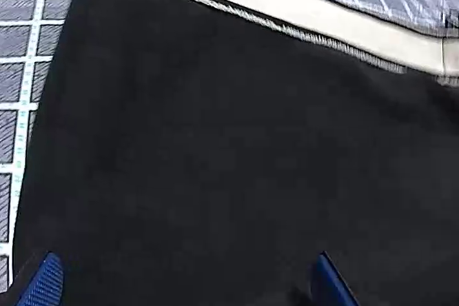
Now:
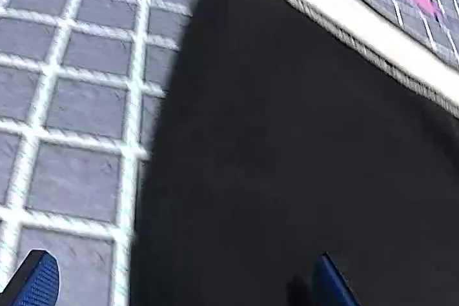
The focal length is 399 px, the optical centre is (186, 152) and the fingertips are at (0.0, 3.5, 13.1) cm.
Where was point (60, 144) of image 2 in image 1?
out of view
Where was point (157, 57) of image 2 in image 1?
[43, 74]
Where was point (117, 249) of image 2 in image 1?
[9, 264]
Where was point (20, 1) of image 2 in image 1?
out of view
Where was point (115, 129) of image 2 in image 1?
[6, 151]
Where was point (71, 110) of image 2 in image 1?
out of view
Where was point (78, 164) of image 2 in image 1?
out of view
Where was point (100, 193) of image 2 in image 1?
out of view
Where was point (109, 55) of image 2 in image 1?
[1, 82]
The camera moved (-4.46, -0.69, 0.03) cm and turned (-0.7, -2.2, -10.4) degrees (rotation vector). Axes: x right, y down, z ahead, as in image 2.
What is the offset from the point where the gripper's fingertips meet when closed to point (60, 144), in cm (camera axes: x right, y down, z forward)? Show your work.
Match in image 1: out of view, so can't triangulate
Depth ≈ 16.2 cm
Right of the camera ≈ -5.3 cm
Down from the camera ≈ -0.3 cm
Offset = (right, down, depth) − fingertips = (-5.3, -0.3, 16.2) − (0.0, 3.5, 13.1) = (-5.3, -3.8, 3.1) cm
Between the fingers? no
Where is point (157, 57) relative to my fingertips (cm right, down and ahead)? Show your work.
Match in image 1: (43, 74)
Lens distortion: too large to triangulate
Depth ≈ 21.0 cm
Right of the camera = (x − centre x) × depth / focal length = (157 − 186) × 21.0 / 399 = -1.5 cm
Down from the camera = (y − centre y) × depth / focal length = (57 − 152) × 21.0 / 399 = -5.0 cm
Offset = (right, down, depth) − fingertips = (-1.5, -5.0, 21.0) − (0.0, 3.5, 13.1) = (-1.5, -8.5, 7.9) cm
Between the fingers? no
